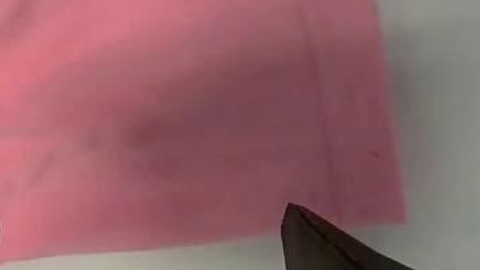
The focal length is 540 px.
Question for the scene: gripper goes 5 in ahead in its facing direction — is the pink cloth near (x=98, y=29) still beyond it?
no
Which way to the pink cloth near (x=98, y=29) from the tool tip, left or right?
The pink cloth near (x=98, y=29)? left.
